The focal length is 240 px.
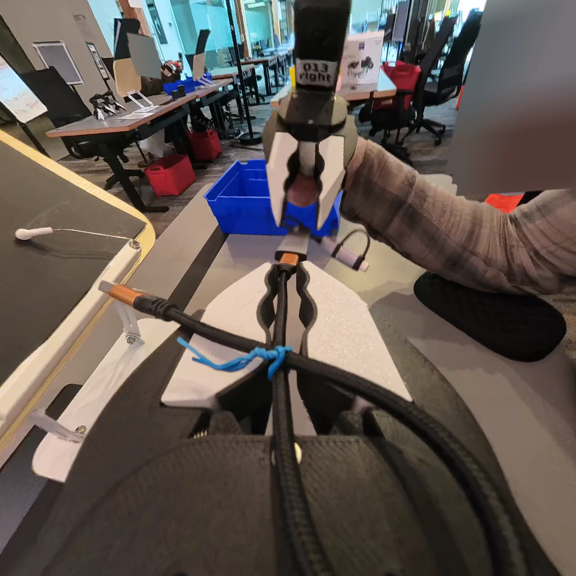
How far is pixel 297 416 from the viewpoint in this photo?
11.78 inches

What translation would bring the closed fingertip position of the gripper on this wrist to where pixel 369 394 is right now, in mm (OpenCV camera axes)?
(21, 39, -79)

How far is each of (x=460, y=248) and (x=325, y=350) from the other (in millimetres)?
346

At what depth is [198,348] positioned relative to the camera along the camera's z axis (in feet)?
0.253

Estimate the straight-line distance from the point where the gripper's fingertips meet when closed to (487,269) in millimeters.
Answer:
334

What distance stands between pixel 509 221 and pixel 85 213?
530 mm

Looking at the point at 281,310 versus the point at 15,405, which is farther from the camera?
the point at 15,405

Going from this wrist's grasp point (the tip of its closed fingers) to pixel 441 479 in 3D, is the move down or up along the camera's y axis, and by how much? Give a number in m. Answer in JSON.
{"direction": "down", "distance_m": 0.047}

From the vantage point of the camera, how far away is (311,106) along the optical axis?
0.251 meters

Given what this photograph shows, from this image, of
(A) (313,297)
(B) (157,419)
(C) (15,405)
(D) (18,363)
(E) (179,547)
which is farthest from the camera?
(D) (18,363)

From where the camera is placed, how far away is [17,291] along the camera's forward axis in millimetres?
206

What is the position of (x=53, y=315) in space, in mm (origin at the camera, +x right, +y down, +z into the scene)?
(-205, 24, 212)

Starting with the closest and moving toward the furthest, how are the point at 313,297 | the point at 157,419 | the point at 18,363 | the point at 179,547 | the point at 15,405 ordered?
the point at 179,547, the point at 157,419, the point at 313,297, the point at 15,405, the point at 18,363

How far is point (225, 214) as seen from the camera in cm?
55.1

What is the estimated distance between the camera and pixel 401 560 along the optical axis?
37 mm

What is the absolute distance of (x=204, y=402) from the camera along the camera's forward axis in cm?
6.3

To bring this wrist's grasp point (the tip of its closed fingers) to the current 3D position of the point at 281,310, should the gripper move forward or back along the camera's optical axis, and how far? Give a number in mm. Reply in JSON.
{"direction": "back", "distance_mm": 35}

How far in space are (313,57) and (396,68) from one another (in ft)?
7.777

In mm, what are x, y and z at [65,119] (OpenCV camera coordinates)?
(-1982, -1501, 2157)

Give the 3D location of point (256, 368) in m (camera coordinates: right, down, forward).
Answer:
(-0.009, 0.024, 0.071)

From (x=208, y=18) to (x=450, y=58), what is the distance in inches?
205.47

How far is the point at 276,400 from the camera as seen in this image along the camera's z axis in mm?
66

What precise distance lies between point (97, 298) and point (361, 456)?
26.3 centimetres

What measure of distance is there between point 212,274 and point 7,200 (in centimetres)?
29.5

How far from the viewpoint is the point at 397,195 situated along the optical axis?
32.4cm

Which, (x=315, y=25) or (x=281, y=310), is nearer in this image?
(x=281, y=310)

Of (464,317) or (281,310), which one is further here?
(464,317)
